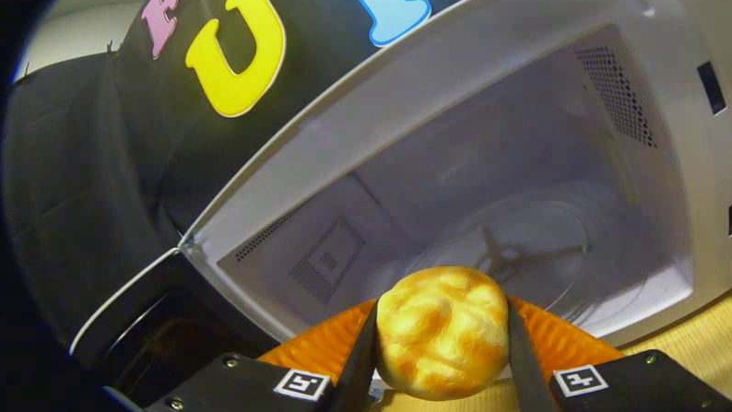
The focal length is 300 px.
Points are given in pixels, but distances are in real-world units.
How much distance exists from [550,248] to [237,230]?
235 millimetres

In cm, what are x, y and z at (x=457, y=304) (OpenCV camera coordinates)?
(3.6, 4.8, 11.6)

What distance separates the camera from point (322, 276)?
29.9 centimetres

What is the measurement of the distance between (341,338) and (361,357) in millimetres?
14

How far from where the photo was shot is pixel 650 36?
5.0 cm

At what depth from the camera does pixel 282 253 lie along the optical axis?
0.270 meters

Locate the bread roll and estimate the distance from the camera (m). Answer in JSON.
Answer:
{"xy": [443, 333], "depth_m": 0.107}

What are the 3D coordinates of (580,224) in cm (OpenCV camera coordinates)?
(17.8, 2.2, 20.9)

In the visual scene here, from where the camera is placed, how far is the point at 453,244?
0.345 meters

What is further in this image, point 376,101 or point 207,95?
point 207,95

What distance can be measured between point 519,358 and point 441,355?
0.097ft

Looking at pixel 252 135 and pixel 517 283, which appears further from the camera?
pixel 252 135

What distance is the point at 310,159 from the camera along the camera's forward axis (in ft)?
0.409

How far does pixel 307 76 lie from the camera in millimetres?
482

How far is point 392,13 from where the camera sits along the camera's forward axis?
37.1 centimetres

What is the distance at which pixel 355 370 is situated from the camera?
0.289 ft

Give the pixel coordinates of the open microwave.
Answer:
(545, 144)

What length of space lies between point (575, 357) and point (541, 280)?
0.481 feet

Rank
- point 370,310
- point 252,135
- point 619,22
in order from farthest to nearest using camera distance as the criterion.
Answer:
point 252,135 > point 370,310 > point 619,22
